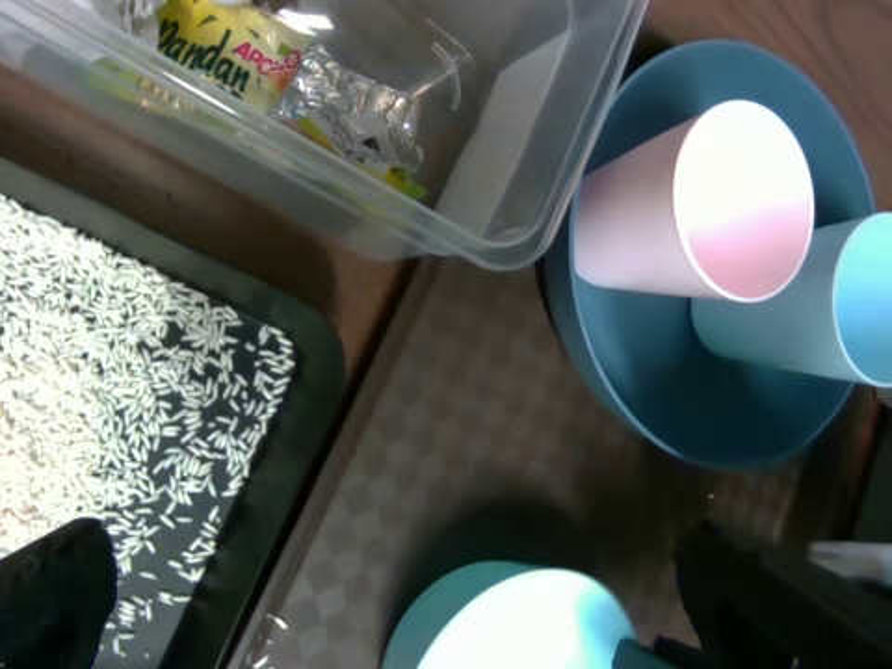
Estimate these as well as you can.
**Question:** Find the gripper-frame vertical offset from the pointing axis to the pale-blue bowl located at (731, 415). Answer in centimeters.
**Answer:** 10.3 centimeters down.

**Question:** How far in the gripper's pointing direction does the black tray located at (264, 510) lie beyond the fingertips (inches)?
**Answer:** 4.7 inches.

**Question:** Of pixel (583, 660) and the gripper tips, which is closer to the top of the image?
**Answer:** The gripper tips.

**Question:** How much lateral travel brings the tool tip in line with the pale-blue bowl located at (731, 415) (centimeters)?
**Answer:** 17.8 centimeters to the right.

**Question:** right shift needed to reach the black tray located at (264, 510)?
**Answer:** Nope.

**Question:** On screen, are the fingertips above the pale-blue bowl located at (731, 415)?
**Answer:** Nope.

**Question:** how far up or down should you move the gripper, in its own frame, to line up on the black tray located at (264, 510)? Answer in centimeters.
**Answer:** 10.1 centimeters down.

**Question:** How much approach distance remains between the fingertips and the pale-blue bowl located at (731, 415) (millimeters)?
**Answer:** 193 millimeters.

